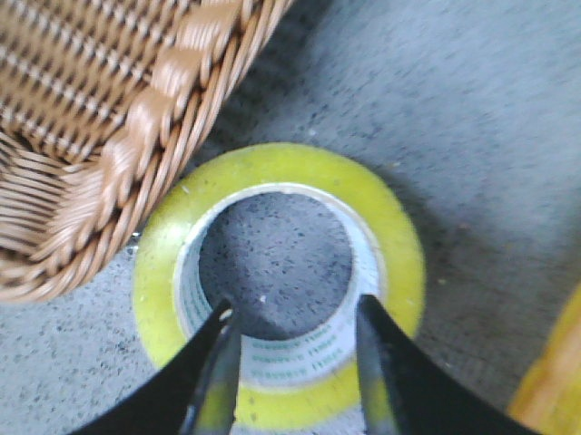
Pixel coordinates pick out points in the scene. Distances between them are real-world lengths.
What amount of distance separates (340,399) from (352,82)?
5.54 inches

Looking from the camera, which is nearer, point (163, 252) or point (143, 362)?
point (163, 252)

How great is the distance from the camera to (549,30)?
0.217 meters

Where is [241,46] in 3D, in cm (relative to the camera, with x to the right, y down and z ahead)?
(-1.7, -5.2, 14.3)

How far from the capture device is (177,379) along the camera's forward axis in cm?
7.8

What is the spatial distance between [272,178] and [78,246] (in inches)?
2.72

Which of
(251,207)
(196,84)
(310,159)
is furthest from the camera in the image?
(251,207)

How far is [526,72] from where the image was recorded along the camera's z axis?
0.716 ft

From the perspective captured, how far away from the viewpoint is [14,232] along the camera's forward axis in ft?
0.505

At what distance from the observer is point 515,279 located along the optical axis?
0.732 ft

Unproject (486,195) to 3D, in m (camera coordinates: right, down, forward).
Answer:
(0.095, -0.006, 0.221)

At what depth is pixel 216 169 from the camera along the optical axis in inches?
6.44

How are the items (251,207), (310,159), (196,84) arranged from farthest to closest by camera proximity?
(251,207) → (310,159) → (196,84)

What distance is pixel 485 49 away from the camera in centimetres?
21.6

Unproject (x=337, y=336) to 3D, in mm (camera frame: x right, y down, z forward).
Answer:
(20, 59, 203)

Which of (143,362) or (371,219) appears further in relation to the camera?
(143,362)

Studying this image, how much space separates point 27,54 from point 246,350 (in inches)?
6.25

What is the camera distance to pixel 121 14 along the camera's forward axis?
191 millimetres

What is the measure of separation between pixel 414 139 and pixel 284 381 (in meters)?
0.126

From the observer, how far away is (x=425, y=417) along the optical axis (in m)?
0.067

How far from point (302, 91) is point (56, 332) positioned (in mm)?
162

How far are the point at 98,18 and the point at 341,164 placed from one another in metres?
0.122
